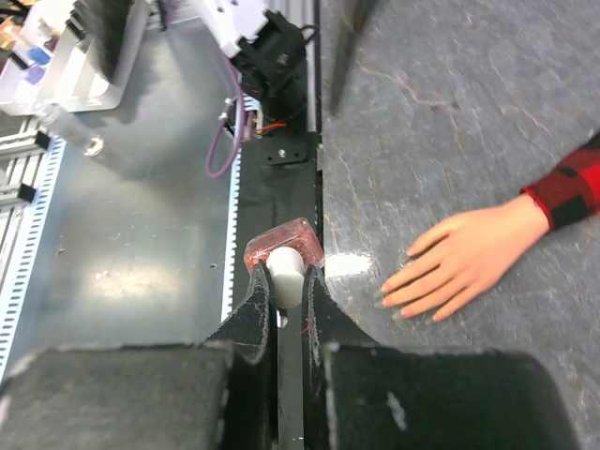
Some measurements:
Q1. Tell me the distance from the camera to the point at (335, 211). Report lengths in cm. Leave out the unit.
A1. 48.6

Q2. Need to know if the point at (583, 416) is further from the camera than the point at (562, 69). (yes/no)
A2. no

Q3. 50 centimeters — is the point at (587, 292) closer than that to the camera? (yes/no)
A3. yes

Q4. Give me the direct distance from the point at (226, 30) to the point at (335, 211). Report lengths in cm. Leave out the unit.
A4. 25.1

Q5. What's the camera depth reading for the point at (523, 333)? Report lengths in cm. Leave out the unit.
A5. 38.2

Q6. Tell me the distance from the viewpoint to the point at (226, 30). Report lengths in cm. Leave out the unit.
A6. 41.0

Q7. Find the distance between the point at (355, 247) and the camera. Report lengths in cm. Leave out the unit.
A7. 46.1

Q8. Estimate the true distance between the point at (523, 333) and the point at (562, 69). Report lengths in cm. Leave out the unit.
A8. 34.7

